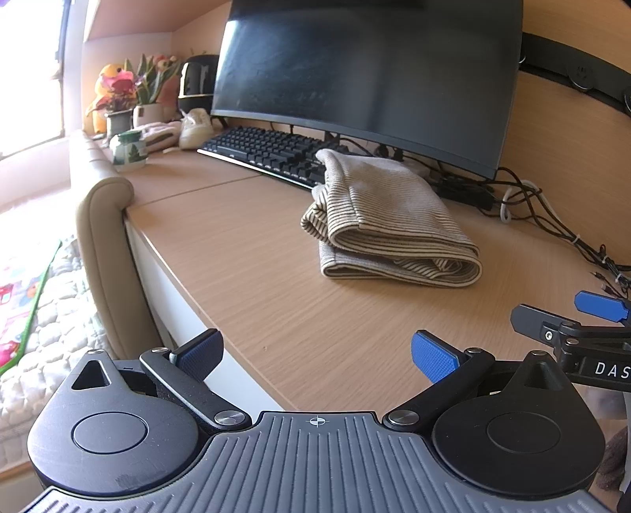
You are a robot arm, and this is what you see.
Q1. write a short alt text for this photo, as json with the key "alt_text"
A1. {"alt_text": "a gripper facing a wooden desk with a folded striped cloth, a keyboard and a dark monitor"}

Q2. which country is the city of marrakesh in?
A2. marrakesh is in morocco.

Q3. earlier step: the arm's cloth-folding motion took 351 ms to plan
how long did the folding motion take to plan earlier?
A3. 351 ms

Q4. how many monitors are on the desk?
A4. just one

Q5. The light wooden desk located at [256, 252] is how far from the camera?
A5. 10.5 in

Q6. For this image, determine the depth of the folded beige-and-dark striped knit garment located at [389, 220].
A6. 9.1 in

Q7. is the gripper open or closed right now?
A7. it's open

